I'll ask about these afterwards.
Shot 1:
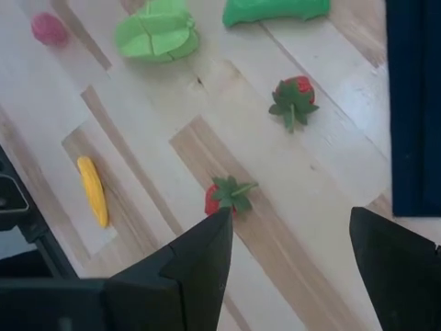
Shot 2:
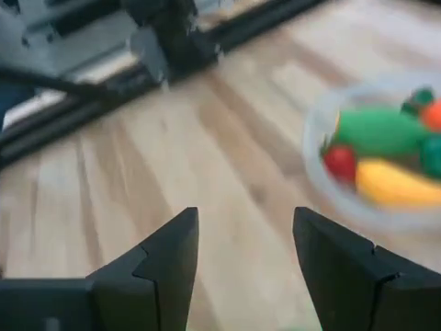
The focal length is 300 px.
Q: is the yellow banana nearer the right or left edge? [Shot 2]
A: right
